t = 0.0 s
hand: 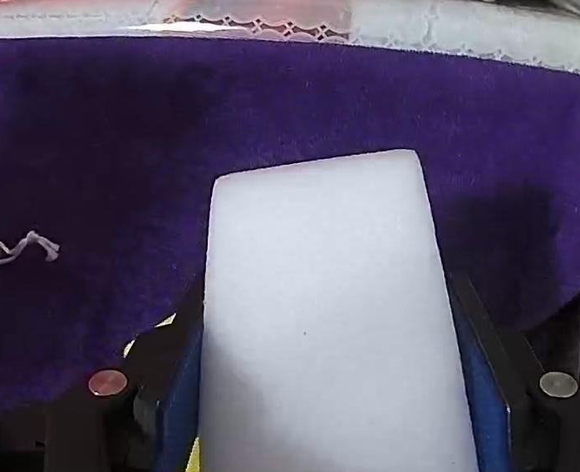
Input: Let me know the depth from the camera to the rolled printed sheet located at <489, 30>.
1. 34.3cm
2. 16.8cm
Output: 2
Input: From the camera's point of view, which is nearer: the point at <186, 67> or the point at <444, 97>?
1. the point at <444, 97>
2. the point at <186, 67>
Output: 1
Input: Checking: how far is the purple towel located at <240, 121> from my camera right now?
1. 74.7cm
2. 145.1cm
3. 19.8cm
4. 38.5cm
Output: 3
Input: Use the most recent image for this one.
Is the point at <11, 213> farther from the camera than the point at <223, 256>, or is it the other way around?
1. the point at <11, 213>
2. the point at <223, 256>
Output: 1
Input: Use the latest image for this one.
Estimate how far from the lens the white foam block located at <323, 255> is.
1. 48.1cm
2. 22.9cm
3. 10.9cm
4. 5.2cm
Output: 3
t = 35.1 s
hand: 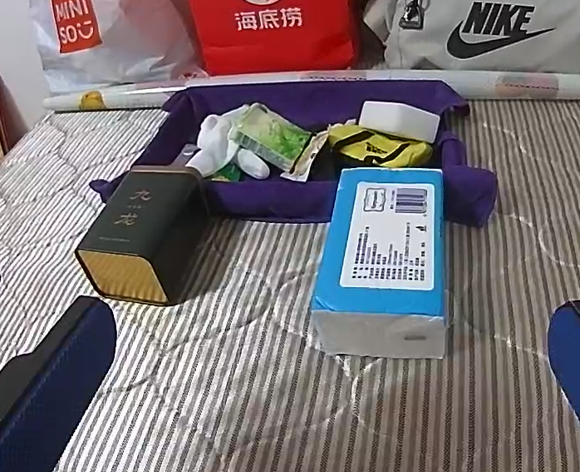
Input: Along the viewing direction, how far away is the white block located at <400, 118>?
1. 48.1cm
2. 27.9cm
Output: 1
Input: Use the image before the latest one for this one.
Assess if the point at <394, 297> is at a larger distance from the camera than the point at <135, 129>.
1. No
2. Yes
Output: 1
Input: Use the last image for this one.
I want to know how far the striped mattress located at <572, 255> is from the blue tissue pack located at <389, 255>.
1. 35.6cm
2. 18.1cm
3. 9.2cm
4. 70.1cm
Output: 2
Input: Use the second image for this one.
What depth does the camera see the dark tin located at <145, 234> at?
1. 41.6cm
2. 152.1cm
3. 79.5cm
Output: 1
